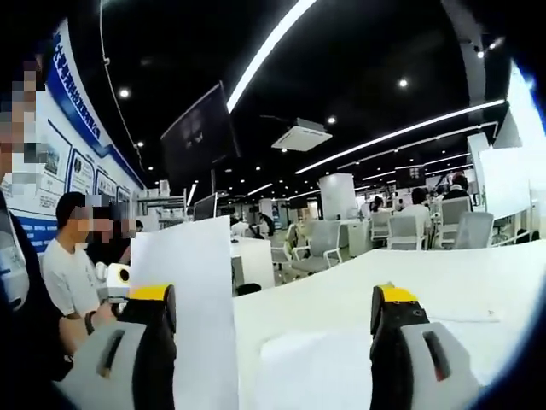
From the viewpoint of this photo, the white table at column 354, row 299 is 0.4 m away.
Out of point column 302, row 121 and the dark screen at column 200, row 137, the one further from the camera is point column 302, row 121.
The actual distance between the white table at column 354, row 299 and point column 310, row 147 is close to 3.7 m.
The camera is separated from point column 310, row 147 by 3.7 m.
